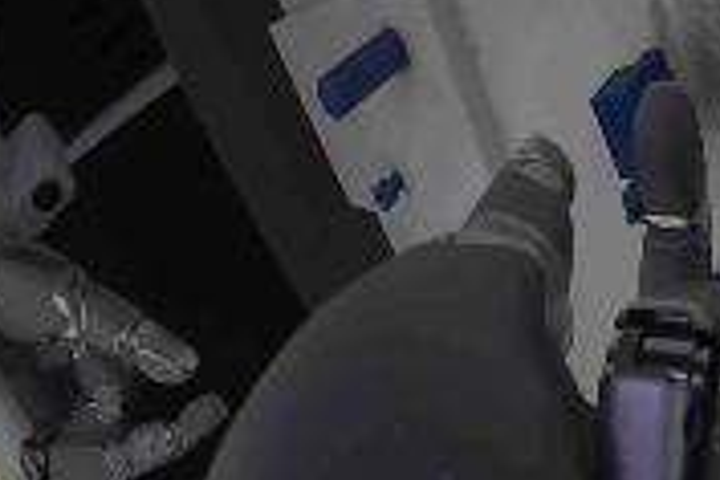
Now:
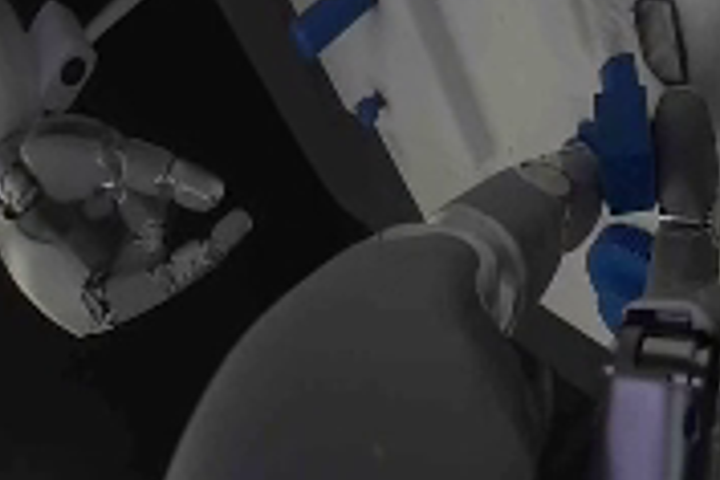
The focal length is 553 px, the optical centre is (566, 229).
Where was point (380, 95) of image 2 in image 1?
[398, 176]
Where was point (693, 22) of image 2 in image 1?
out of view
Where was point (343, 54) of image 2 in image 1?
[364, 126]
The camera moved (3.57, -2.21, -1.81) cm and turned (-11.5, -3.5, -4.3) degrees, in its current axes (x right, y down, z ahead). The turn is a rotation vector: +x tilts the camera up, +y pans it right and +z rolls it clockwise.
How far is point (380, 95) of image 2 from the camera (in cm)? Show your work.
In image 1: (398, 176)
Lens distortion: too large to triangulate
Depth ≈ 28.0 cm
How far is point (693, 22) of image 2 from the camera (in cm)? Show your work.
In image 1: out of view, so can't triangulate
Depth ≈ 12.6 cm
